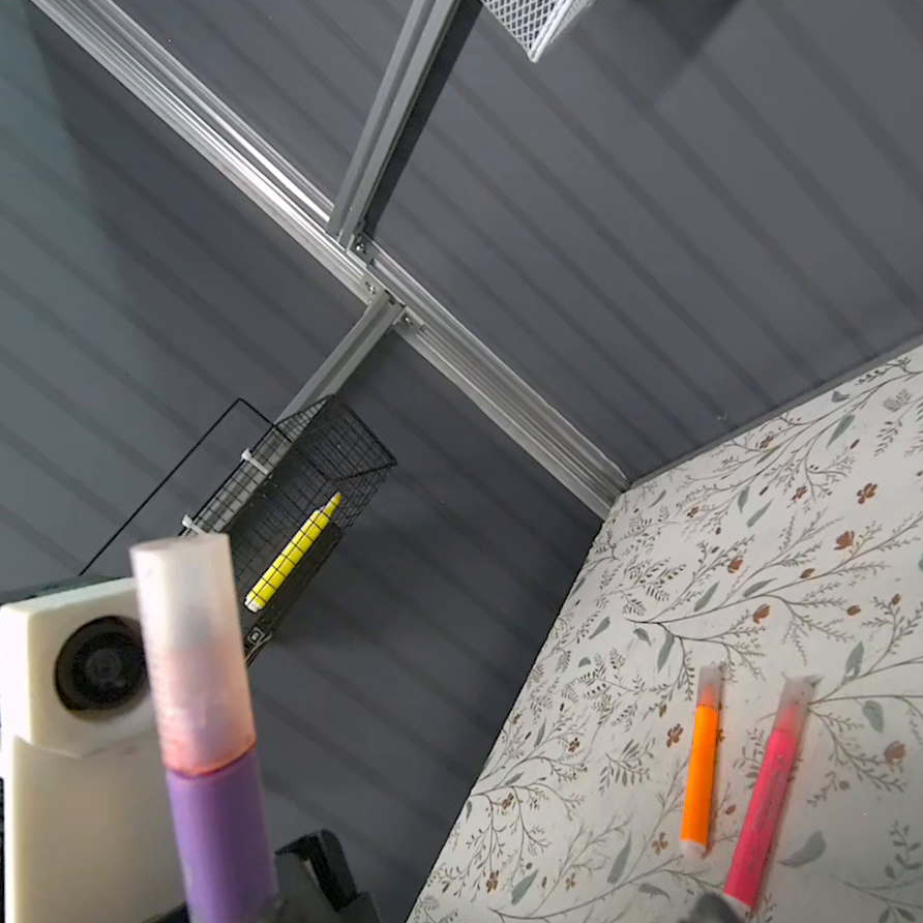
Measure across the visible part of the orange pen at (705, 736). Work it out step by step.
Physical size ≈ 12.2 cm
Endpoints: (694, 846), (713, 667)
Size in pixels = √((713 − 694)² + (846 − 667)²) = 180 px
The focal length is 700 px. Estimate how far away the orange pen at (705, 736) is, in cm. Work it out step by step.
Distance from the camera = focal length × physical size / size in pixels = 700 × 12.2 / 180 = 47.4 cm
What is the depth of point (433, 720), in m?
0.782
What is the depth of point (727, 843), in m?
0.405
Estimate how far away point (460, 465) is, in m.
0.874
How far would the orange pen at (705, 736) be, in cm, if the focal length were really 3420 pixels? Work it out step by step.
Distance from the camera = focal length × physical size / size in pixels = 3420 × 12.2 / 180 = 231.8 cm
